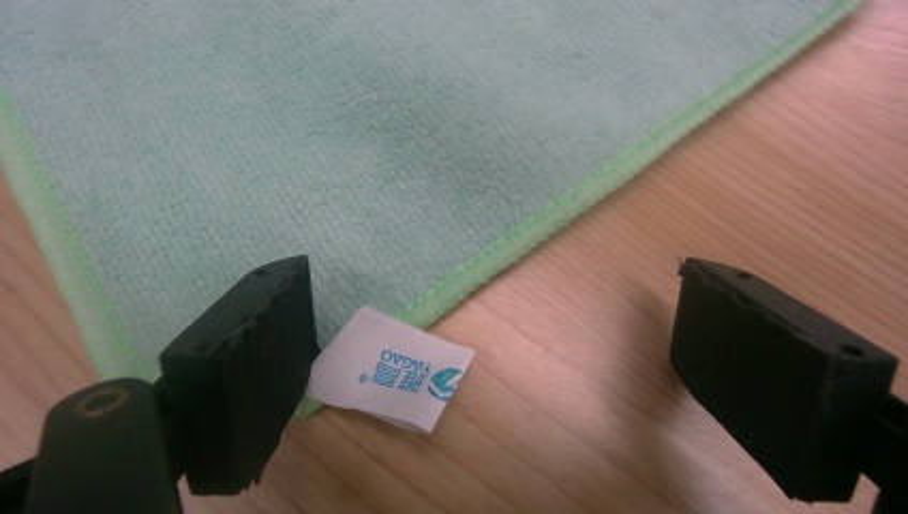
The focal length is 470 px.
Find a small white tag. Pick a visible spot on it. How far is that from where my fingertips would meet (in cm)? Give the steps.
Where the fingertips would meet: at (489, 292), depth ≈ 11.2 cm
Small white tag: at (388, 369), depth ≈ 10.0 cm
Ahead = object depth - fingertip depth = 10.0 - 11.2 = -1.2 cm
Right of the fingertips ≈ -2.3 cm
Down from the fingertips ≈ 1.6 cm
Total distance = √(ahead² + right² + down²) = √((-1.2)² + (-2.3)² + 1.6²) = 3.0 cm
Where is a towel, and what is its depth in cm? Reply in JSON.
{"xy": [386, 135], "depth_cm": 12.2}
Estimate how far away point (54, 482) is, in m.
0.05
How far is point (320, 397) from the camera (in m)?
0.10
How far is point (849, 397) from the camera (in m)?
0.06
